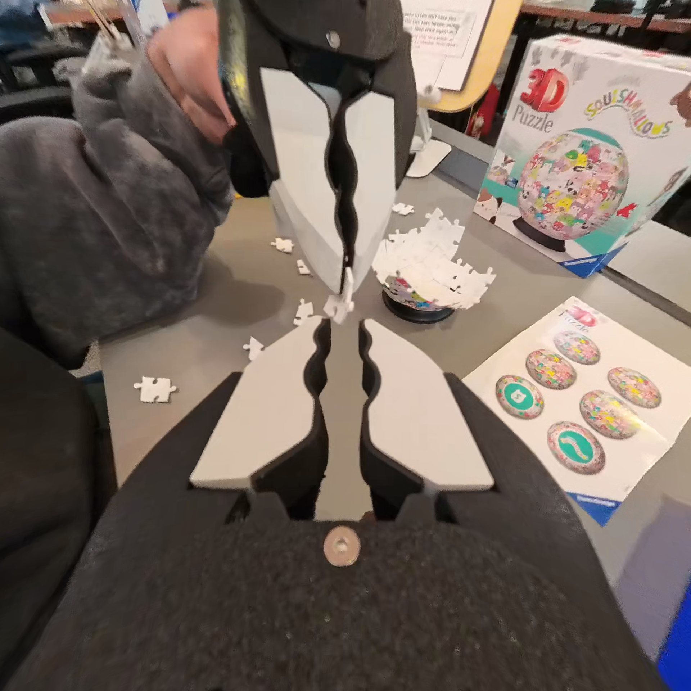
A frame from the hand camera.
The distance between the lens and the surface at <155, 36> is 17.7 centimeters.
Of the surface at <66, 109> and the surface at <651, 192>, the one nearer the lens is the surface at <651, 192>.
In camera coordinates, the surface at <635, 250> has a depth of 40.7 centimeters.
